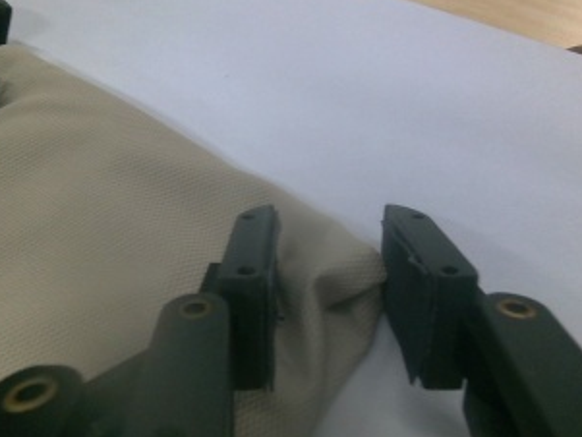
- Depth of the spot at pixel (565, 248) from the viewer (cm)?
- Its depth is about 11.1 cm.
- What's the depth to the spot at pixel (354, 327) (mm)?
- Somewhere near 87 mm.
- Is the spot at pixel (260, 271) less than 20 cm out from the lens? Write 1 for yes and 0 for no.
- 1
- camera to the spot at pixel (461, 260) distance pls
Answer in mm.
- Looks like 74 mm.
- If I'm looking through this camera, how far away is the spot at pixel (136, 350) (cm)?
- About 8.4 cm from the camera.
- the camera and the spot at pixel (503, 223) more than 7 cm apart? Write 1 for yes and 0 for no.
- 1
